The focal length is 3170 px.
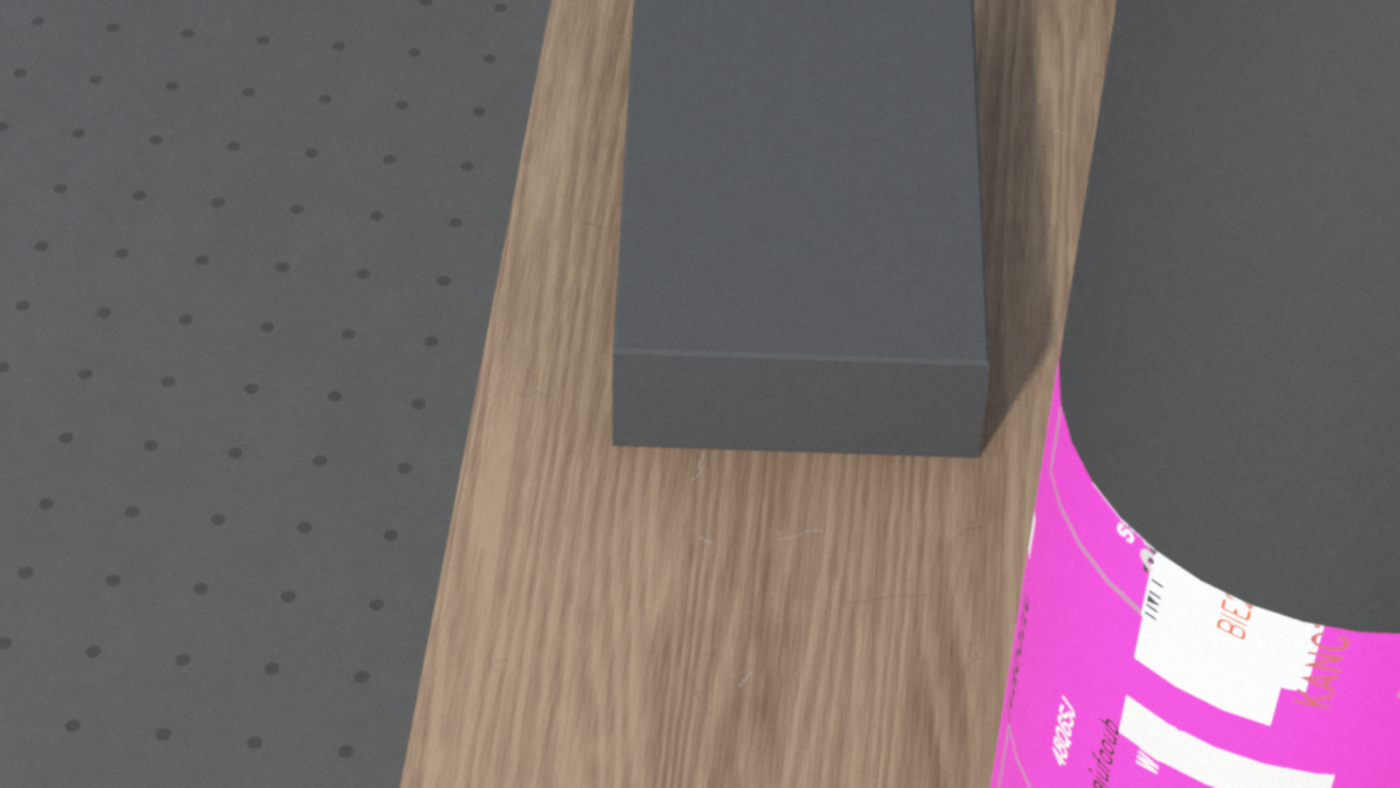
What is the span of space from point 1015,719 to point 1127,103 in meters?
0.143

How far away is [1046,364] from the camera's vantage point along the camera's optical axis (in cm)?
68.0

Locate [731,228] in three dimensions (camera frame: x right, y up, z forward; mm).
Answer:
(7, 35, 662)

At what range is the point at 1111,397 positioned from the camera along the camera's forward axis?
1.452ft

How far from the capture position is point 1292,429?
0.415 m

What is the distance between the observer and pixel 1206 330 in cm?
41.4

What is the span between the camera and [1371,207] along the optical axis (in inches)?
15.11

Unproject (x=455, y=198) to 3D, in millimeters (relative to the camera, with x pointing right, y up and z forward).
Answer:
(-148, 118, 1917)

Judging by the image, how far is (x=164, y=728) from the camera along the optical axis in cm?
165.9

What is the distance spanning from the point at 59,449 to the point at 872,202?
1.184 meters

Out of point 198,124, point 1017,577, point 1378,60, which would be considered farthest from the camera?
point 198,124

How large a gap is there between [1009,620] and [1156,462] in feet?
0.655

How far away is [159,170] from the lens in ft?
6.323

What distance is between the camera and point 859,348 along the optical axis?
0.641m

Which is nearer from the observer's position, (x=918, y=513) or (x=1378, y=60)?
(x=1378, y=60)

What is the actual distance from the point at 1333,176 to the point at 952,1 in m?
0.332

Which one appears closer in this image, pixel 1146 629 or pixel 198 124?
pixel 1146 629

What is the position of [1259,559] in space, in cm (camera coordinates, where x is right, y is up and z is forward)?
(7.7, -2.3, 43.6)

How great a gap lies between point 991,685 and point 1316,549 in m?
0.199

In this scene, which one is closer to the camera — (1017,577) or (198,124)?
(1017,577)

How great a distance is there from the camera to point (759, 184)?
2.201ft

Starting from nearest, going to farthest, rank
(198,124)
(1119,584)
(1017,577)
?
(1119,584) → (1017,577) → (198,124)

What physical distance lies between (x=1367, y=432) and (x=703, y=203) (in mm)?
274
